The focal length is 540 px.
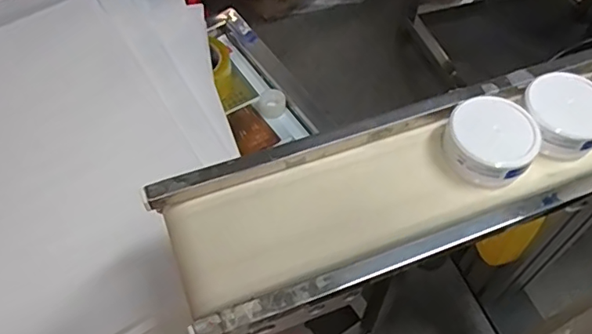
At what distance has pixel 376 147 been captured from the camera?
0.49m

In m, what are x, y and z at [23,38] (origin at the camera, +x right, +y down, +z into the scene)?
(-0.403, -0.190, 0.793)

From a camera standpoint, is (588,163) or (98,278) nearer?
(588,163)

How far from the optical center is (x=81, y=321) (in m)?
0.55

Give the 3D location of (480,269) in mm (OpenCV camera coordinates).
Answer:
(293, 162, 850)

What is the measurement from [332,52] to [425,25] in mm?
250

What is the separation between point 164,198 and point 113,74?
1.222 feet

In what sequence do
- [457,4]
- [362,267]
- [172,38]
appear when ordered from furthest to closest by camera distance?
[457,4] > [172,38] > [362,267]

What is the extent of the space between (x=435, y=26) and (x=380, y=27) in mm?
141

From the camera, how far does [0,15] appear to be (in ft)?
2.70

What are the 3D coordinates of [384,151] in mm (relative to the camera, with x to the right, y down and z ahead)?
(80, -14, 486)

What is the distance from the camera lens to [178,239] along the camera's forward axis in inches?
17.49

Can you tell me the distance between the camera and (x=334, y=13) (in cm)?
143.9

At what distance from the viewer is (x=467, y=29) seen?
139.5 centimetres

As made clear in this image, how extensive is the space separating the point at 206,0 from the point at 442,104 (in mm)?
1014

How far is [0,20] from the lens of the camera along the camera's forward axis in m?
0.82

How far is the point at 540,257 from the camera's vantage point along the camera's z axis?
2.392 feet

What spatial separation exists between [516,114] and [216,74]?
0.44 meters

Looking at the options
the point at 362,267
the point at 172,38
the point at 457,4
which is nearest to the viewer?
the point at 362,267

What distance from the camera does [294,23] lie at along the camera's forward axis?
1.44 meters

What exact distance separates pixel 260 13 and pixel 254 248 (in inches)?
42.03

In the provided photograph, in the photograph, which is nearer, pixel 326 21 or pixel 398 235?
pixel 398 235

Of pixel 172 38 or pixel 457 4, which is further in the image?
pixel 457 4
